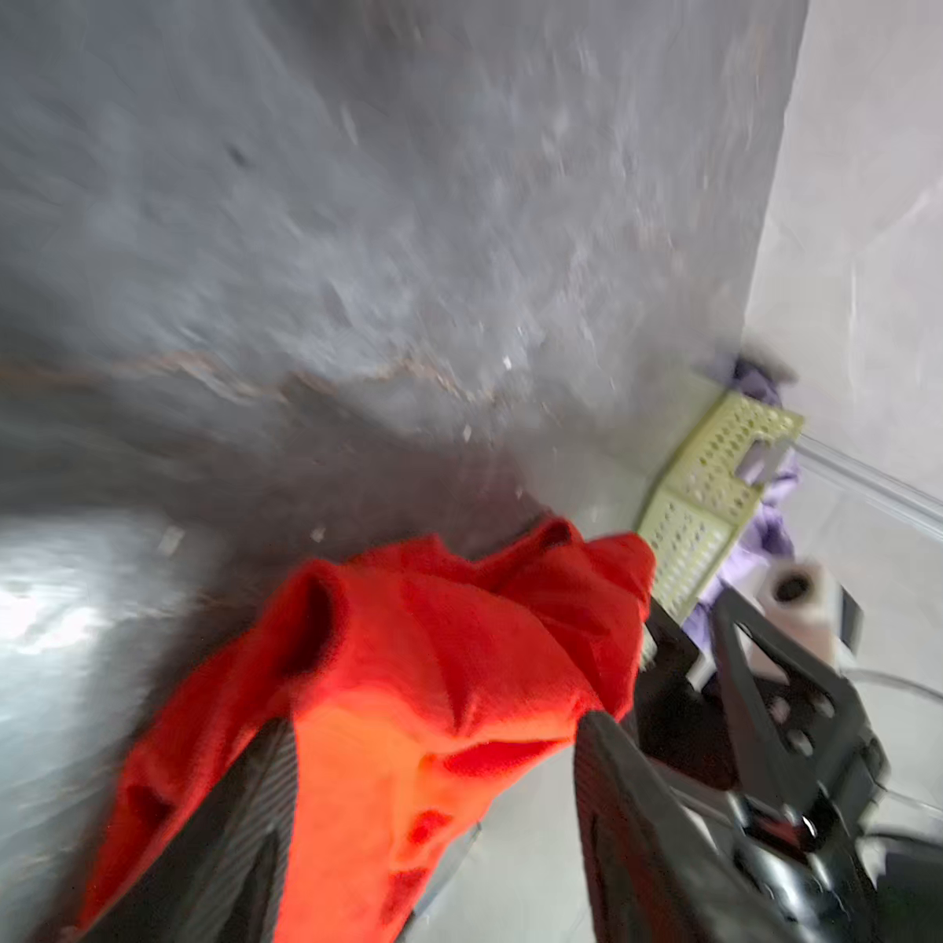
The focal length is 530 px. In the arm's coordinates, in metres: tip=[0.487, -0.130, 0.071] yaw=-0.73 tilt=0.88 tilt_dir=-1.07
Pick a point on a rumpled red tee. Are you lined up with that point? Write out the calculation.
Rumpled red tee: pixel (420, 621)
Spot straight below the gripper: (355, 681)
Gap right in the picture ~ 0.023 m
Gap up in the picture ~ -0.013 m (measured in the arm's xy plane; from this camera angle, the point appears above the landing spot)
Picture right, in the arm's axes = (cos(yaw), sin(yaw)) = (cos(-0.73), sin(-0.73)) = (0.745, -0.667)
Picture up, in the arm's axes = (-sin(yaw), cos(yaw)) = (0.667, 0.745)
Move = gap right * picture right + gap up * picture up = 0.023 * (0.745, -0.667) + (-0.013) * (0.667, 0.745) = (0.008, -0.025) m
Goal = tip + move = (0.487, -0.130) + (0.008, -0.025) = (0.495, -0.155) m
Length of the move = sqrt(0.008**2 + (-0.025)**2) = 0.026 m
Lined up (within 0.02 m)? 0.026 >= 0.02, so no
